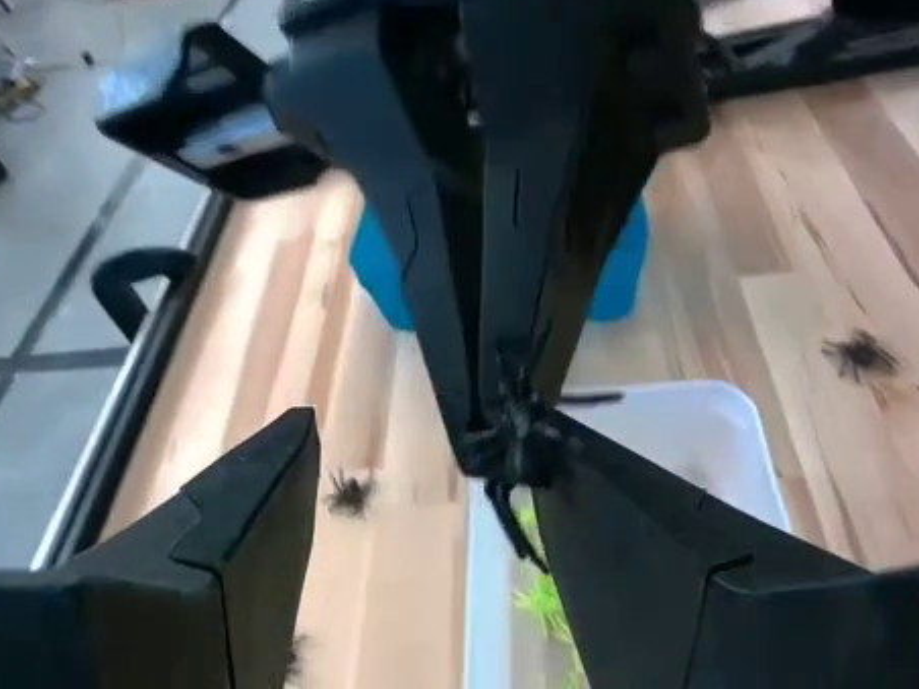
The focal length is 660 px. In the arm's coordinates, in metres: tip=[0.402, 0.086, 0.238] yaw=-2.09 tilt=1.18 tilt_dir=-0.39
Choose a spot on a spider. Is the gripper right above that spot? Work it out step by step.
Spider: at (515, 446)
Spot straight below the gripper: (430, 443)
Gap right in the image ≈ 0.014 m
Gap up in the image ≈ -0.006 m
Image right, in the arm's axes = (cos(yaw), sin(yaw)) = (cos(-2.09), sin(-2.09)) = (-0.496, -0.868)
Image up, in the arm's axes = (-sin(yaw), cos(yaw)) = (0.868, -0.496)
Move = gap right × image right + gap up × image up = 0.014 × (-0.496, -0.868) + (-0.006) × (0.868, -0.496) = (-0.012, -0.009) m
Target = tip + move = (0.402, 0.086) + (-0.012, -0.009) = (0.390, 0.077) m
Length of the move = √((-0.012)² + (-0.009)²) = 0.015 m
Lined up (within 0.02 m)? 0.015 < 0.02, so yes
